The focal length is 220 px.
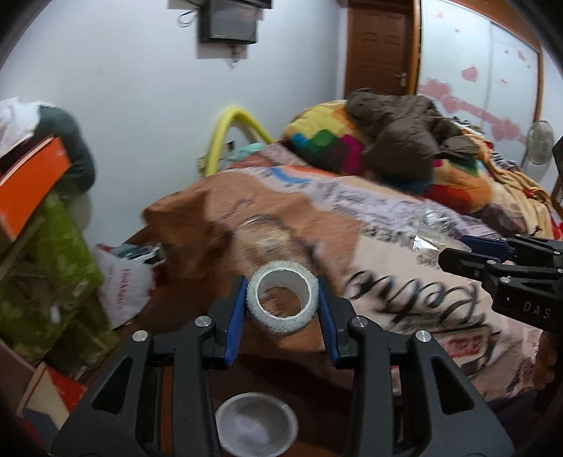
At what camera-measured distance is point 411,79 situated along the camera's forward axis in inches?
57.44

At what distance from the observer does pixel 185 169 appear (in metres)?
1.095

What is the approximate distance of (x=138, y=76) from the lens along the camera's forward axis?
2.014 feet

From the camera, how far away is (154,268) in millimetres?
793

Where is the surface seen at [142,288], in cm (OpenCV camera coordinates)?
(-55.9, 24.6, 70.8)

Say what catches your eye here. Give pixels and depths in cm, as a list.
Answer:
- hollow white core (282, 301): 32.5 cm

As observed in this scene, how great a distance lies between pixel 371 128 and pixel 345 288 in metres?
0.584

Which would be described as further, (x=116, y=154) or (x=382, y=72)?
(x=382, y=72)

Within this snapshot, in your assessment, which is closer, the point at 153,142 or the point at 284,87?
the point at 153,142

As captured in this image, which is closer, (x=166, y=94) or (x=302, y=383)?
(x=302, y=383)

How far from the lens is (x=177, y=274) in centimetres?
46.4

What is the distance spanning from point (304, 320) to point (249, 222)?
261 mm

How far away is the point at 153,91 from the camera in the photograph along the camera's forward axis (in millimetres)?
719

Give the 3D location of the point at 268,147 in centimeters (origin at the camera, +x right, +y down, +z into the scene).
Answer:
(-4.7, -27.8, 71.9)

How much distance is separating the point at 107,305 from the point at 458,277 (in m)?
1.059

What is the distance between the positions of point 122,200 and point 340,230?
976mm

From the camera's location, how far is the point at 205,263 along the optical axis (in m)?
0.375

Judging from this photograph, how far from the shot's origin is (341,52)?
6.831 ft
